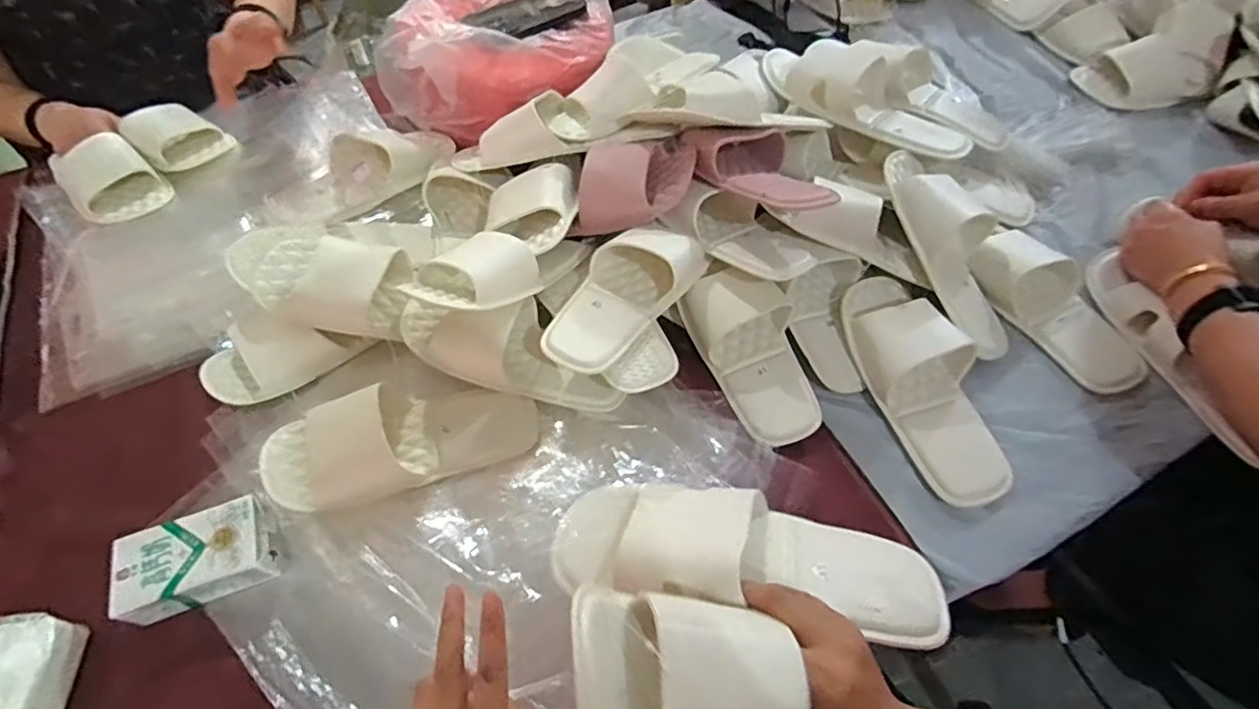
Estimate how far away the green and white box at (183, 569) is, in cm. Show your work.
Opposite edges: (108, 589), (275, 529)
Physical span across the view ~ 14.6 cm
Apparent span = sqrt((275 - 108)**2 + (589 - 529)**2) = 177 px
Focal length ~ 600 px
Depth = focal length * physical span / apparent span = 600 * 14.6 / 177 = 49.5 cm
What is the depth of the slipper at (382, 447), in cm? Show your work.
Opposite edges: (260, 478), (530, 399)
Physical span across the view ~ 25.4 cm
Apparent span = sqrt((530 - 260)**2 + (478 - 399)**2) = 281 px
Depth = focal length * physical span / apparent span = 600 * 25.4 / 281 = 54.2 cm
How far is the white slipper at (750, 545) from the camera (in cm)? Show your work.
Opposite edges: (558, 527), (945, 592)
Physical span across the view ~ 28.0 cm
Apparent span = sqrt((945 - 558)**2 + (592 - 527)**2) = 392 px
Depth = focal length * physical span / apparent span = 600 * 28.0 / 392 = 42.9 cm
